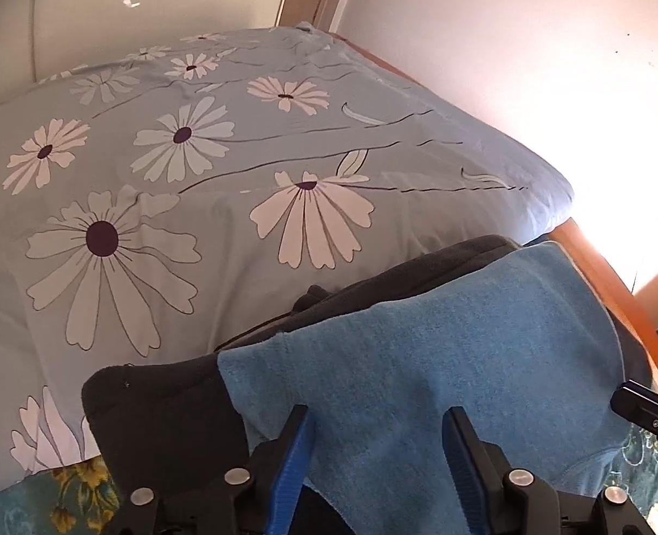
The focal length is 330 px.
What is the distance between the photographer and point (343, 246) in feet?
1.067

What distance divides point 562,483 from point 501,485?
0.095 meters

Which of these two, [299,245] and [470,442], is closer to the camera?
[470,442]

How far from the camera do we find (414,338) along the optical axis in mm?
132

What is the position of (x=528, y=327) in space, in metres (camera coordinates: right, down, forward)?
(0.106, 0.029, 0.153)

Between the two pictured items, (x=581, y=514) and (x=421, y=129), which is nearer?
(x=581, y=514)

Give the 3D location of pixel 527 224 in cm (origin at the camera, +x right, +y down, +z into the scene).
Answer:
(28.2, -7.2, 42.1)

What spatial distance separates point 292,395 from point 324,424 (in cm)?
1.7

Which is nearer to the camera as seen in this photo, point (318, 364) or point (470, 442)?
point (470, 442)

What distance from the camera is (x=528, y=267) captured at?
0.605 ft

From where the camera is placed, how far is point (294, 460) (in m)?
0.083

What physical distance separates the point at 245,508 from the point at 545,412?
5.72 inches

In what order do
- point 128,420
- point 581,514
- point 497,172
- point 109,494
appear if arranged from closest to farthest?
point 581,514, point 128,420, point 109,494, point 497,172

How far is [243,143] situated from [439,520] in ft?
1.602

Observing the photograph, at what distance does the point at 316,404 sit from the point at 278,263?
193mm

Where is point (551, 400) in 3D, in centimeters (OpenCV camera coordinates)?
(11.3, 6.5, 13.3)

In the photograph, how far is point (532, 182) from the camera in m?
0.470

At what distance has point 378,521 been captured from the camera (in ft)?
0.309

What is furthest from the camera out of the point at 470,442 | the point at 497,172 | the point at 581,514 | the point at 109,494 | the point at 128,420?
the point at 497,172

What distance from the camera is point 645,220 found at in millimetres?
989

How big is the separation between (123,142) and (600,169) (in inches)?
66.20

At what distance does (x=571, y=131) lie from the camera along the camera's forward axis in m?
1.145

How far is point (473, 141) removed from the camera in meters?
0.535
